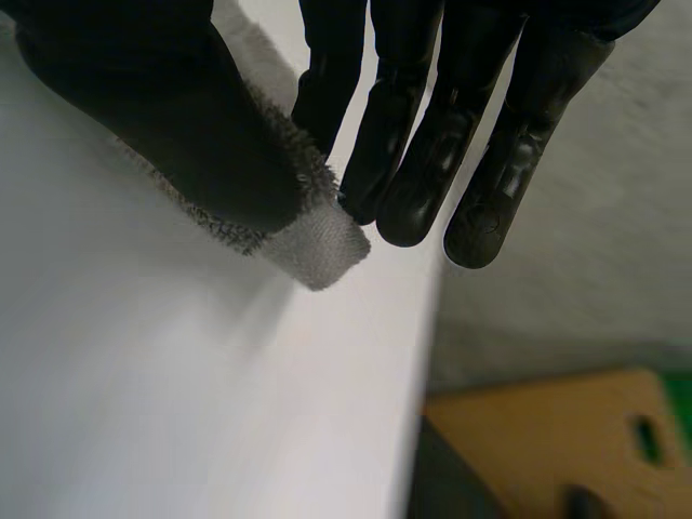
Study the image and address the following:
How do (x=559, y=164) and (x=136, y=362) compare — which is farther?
(x=559, y=164)

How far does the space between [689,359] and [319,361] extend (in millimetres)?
863

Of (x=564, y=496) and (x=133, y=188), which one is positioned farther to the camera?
(x=564, y=496)

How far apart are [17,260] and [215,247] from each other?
7.4cm

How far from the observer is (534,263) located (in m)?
0.75

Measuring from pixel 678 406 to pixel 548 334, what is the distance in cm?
22.3

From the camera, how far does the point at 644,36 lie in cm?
52.4

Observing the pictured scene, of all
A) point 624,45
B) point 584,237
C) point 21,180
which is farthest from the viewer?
point 584,237

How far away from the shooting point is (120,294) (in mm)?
148

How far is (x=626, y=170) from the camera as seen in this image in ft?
2.04

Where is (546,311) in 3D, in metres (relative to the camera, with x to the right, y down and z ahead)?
(0.389, 0.107, 0.807)

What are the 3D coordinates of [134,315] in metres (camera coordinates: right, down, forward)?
(-0.074, 0.021, 0.151)

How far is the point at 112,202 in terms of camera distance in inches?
5.96

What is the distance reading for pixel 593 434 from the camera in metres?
0.74

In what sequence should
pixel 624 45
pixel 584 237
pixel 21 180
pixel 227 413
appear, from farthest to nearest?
pixel 584 237
pixel 624 45
pixel 227 413
pixel 21 180

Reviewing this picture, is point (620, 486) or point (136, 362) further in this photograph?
point (620, 486)

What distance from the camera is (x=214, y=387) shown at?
0.574ft

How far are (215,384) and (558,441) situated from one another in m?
0.79

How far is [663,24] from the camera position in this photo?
513mm

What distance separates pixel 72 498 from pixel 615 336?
0.90 metres

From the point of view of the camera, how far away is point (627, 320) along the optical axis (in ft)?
2.52

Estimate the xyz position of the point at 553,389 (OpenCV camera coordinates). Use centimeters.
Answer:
(40.3, 25.6, 80.8)

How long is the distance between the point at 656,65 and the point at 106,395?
687 mm
